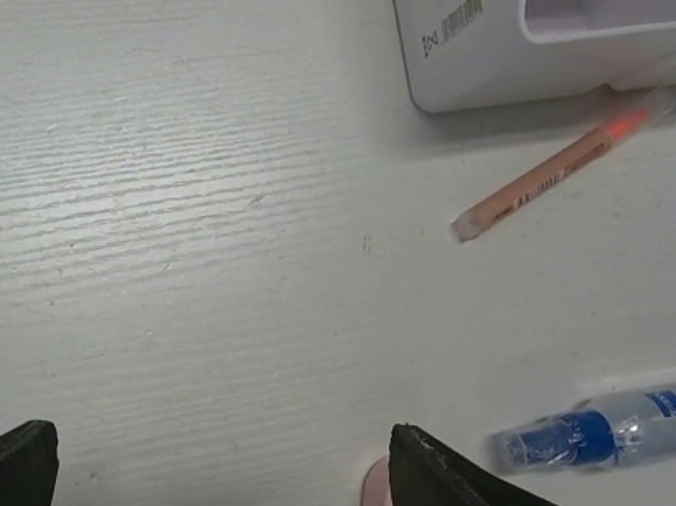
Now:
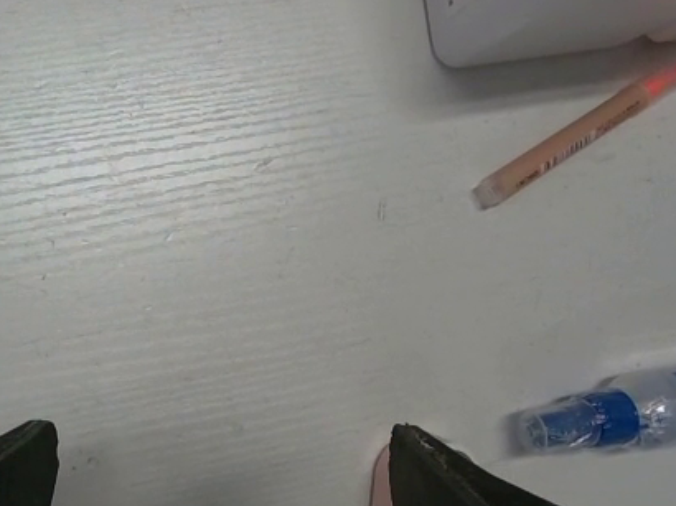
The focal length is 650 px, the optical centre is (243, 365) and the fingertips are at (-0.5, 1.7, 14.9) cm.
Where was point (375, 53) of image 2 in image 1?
[359, 100]
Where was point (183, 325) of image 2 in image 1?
[182, 349]
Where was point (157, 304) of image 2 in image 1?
[157, 328]
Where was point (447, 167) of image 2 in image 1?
[428, 203]
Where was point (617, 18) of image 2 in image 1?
[577, 70]
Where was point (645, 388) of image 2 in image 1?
[619, 408]
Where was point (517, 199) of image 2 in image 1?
[493, 232]
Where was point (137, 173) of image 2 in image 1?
[140, 208]
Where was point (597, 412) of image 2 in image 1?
[574, 431]
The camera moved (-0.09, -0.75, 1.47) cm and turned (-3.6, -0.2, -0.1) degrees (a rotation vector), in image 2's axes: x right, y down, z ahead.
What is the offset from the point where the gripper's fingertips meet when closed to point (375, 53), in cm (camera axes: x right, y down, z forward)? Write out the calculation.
Same point in image 1: (359, 100)
Lens distortion: small, but the shift is too small to rely on once the turn is undone
Estimated depth ≈ 24.2 cm
Right of the camera = (x − centre x) × depth ÷ focal length = (375 − 243) × 24.2 ÷ 650 = 4.9 cm
Down from the camera = (y − centre y) × depth ÷ focal length = (53 − 365) × 24.2 ÷ 650 = -11.6 cm
Offset = (right, down, depth) − fingertips = (4.9, -11.6, 24.2) − (-0.5, 1.7, 14.9) = (5.4, -13.3, 9.3) cm
Would closing now pinch that exact spot? no
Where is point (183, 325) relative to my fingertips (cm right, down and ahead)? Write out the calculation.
Same point in image 1: (182, 349)
Lens distortion: small
With the camera's turn undone = (182, 349) rotated by (3.6, 0.2, 0.1) degrees = (184, 308)
Disparity in y = 308 − 325 = -17 px
Pixels from centre = 308 − 365 = -57 px
Depth = (focal length × move down − pixels from centre × move ahead) ÷ disparity = (650 × (-0.75) − (-57) × 1.47) ÷ (-17) = (-487.5 − (-83.79)) ÷ (-17) = -403.71 ÷ (-17) = 23.7 cm
Right of the camera = (x − centre x) × depth ÷ focal length = (183 − 243) × 23.7 ÷ 650 = -2.2 cm
Down from the camera = (y − centre y) × depth ÷ focal length = (325 − 365) × 23.7 ÷ 650 = -1.5 cm
Offset = (right, down, depth) − fingertips = (-2.2, -1.5, 23.7) − (-0.5, 1.7, 14.9) = (-1.7, -3.2, 8.8) cm
Would closing now pinch that exact spot? no
